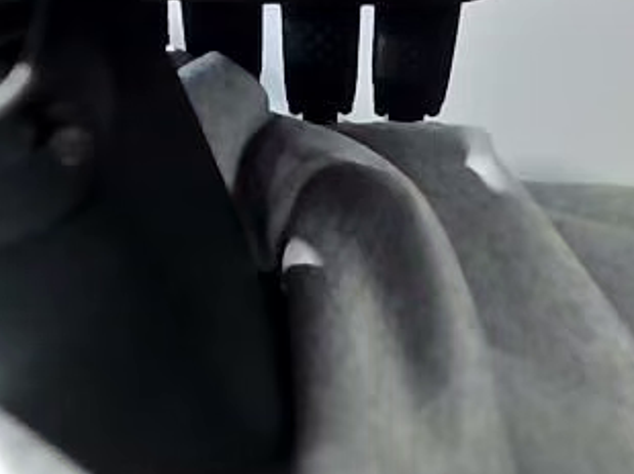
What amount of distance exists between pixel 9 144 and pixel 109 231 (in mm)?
13

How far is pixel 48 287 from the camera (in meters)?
0.061

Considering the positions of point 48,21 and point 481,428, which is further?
point 481,428

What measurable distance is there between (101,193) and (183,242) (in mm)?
11

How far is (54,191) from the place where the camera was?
0.057 metres

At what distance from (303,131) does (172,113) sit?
32mm

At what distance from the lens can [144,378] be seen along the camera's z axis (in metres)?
0.069

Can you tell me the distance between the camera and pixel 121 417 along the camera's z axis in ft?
0.232

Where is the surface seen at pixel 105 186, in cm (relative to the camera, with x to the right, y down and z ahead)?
(-2.1, -0.5, 6.0)

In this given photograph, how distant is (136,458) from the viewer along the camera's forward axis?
0.241 ft

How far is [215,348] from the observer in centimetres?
7.1

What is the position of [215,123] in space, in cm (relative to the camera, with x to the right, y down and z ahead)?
(-1.5, -1.7, 9.1)

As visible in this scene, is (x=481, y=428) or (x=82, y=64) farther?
(x=481, y=428)

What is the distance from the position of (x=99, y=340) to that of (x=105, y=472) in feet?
0.061

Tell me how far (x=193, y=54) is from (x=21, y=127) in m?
0.071

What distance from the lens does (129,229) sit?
0.204 ft

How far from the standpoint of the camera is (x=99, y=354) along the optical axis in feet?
0.219

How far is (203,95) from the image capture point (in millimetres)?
90

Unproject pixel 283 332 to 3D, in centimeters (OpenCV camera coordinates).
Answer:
(-0.5, 1.2, 8.3)
